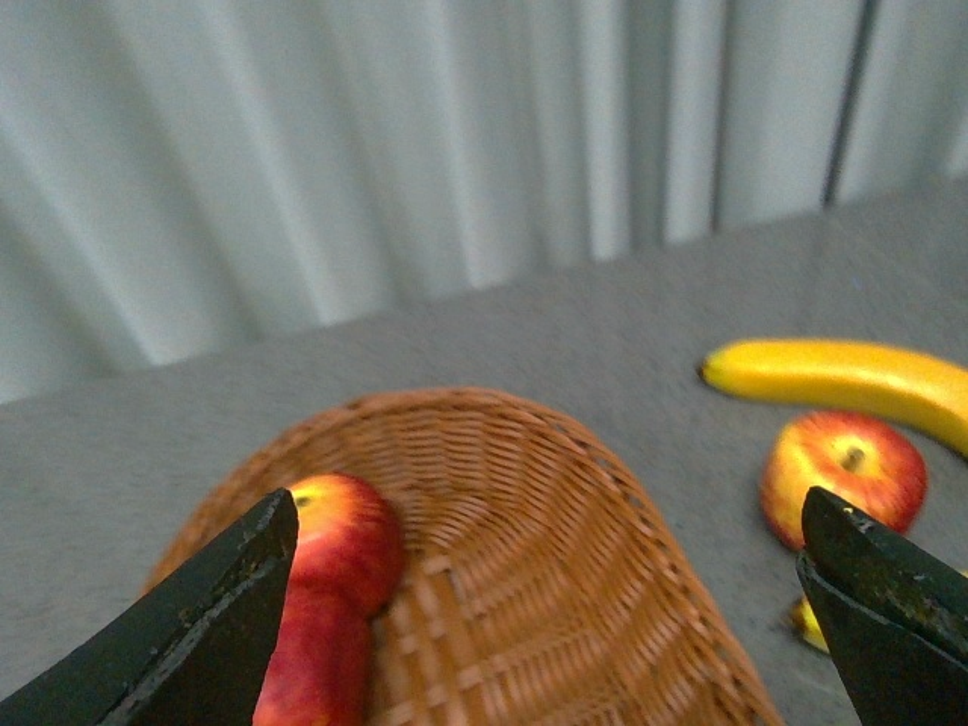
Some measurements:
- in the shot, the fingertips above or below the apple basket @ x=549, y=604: above
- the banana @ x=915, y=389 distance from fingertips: 347 mm
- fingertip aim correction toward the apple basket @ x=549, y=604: 24 mm right / 179 mm down
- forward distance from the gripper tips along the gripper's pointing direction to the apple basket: 123 mm
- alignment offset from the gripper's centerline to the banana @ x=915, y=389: 243 mm right / 114 mm down
